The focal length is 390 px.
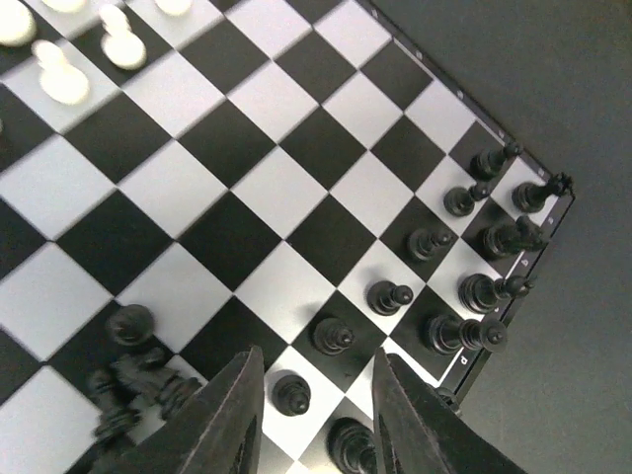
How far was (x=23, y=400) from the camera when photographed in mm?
134

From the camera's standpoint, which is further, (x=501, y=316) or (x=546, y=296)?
(x=546, y=296)

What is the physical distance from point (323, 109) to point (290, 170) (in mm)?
37

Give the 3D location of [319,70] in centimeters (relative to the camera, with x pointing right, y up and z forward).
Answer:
(0.1, 8.5, 19.4)

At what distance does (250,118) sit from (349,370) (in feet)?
0.397

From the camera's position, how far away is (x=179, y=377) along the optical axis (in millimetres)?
138

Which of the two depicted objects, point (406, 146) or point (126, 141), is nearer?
point (126, 141)

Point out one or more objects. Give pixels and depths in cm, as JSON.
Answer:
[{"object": "black pawn", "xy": [291, 394], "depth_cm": 14.7}]

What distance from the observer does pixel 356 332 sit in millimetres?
169

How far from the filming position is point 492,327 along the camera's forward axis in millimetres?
144

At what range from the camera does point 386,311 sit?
0.168 m

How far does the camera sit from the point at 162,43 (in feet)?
0.575

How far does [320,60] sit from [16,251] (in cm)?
15.7

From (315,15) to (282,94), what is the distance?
53 millimetres

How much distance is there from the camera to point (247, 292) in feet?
0.527

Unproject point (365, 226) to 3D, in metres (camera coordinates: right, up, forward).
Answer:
(0.022, 0.006, 0.181)

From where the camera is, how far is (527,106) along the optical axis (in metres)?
0.246

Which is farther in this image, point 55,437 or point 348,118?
point 348,118
